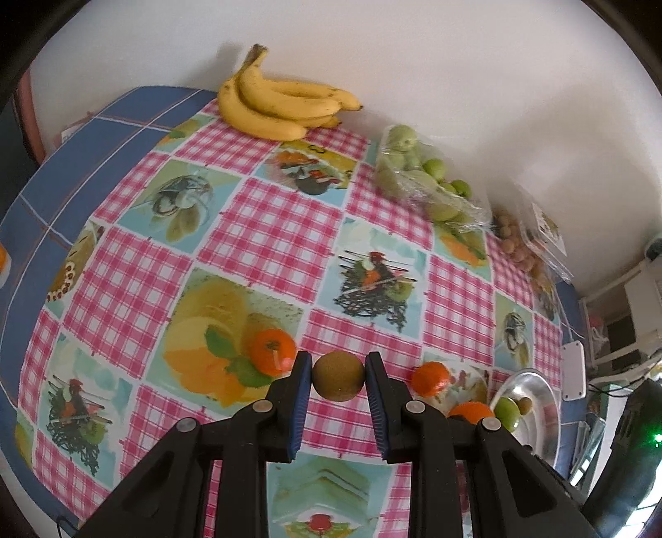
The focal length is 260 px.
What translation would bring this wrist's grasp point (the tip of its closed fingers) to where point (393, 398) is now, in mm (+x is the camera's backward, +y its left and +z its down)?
(49, -20, 3)

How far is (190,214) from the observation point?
0.749ft

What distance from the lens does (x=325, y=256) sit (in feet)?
0.84

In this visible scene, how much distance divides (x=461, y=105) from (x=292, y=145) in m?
0.28

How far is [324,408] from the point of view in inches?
7.87

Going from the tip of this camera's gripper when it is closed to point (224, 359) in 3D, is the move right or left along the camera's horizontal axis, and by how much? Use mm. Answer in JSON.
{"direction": "left", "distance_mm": 91}

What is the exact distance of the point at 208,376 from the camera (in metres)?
0.18

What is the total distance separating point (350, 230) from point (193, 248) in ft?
0.55

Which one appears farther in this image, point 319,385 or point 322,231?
point 322,231

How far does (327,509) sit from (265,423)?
0.570 ft

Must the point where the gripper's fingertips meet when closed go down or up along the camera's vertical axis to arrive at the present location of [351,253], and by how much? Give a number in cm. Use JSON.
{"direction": "up", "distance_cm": 7.5}

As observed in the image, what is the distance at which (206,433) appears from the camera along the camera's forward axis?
63mm

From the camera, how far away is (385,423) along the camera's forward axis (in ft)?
0.24

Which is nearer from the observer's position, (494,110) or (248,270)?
(248,270)

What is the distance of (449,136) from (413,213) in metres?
0.17

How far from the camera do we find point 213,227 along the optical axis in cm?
23.2

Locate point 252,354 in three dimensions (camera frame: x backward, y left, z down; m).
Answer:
(-0.182, 0.063, 0.048)

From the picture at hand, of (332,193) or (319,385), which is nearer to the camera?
(319,385)

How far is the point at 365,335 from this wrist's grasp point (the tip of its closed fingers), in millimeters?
111

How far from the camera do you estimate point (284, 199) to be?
0.27m

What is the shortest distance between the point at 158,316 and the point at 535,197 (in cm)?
61.4

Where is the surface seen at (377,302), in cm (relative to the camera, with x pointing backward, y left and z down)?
(-25.6, -4.3, 1.2)

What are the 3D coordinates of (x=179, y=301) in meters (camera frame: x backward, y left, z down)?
(-0.195, 0.138, 0.009)

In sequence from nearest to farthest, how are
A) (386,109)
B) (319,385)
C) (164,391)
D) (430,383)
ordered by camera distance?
(319,385), (164,391), (430,383), (386,109)

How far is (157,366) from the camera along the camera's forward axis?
0.550 ft

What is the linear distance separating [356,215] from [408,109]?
22.3 centimetres

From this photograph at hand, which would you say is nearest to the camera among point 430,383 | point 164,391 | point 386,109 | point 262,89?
point 164,391
